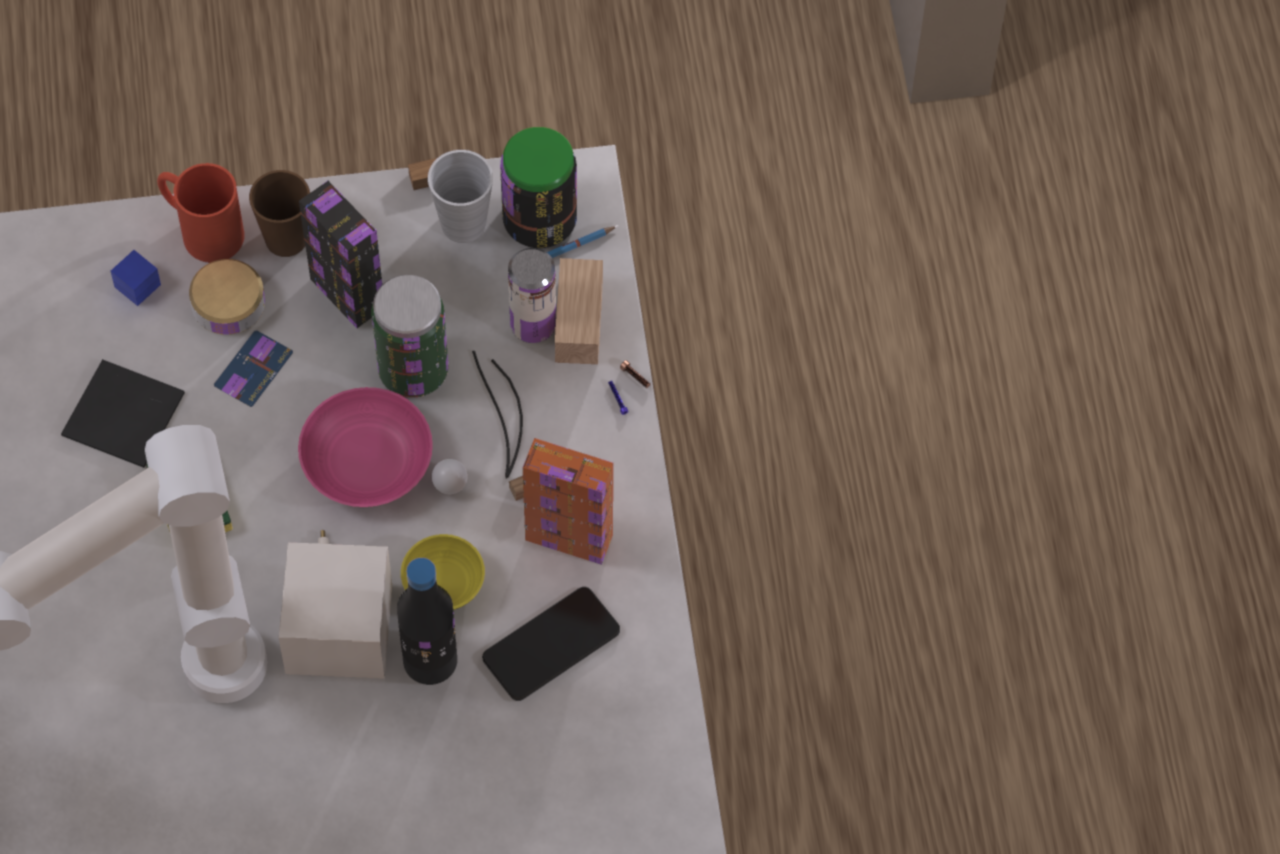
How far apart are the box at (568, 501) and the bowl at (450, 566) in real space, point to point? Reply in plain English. That's roughly 0.19 m.
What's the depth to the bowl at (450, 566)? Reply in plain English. About 3.91 m.
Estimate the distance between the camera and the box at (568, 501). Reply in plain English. Roughly 3.80 m from the viewpoint.
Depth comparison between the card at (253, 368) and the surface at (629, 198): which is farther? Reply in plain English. the surface at (629, 198)
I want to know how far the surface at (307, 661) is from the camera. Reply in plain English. I'd estimate 3.82 m.
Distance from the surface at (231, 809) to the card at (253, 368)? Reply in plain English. Estimated: 0.54 m.
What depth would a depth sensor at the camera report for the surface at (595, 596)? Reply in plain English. 3.89 m, roughly.
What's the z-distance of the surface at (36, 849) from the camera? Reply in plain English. I'd say 3.76 m.
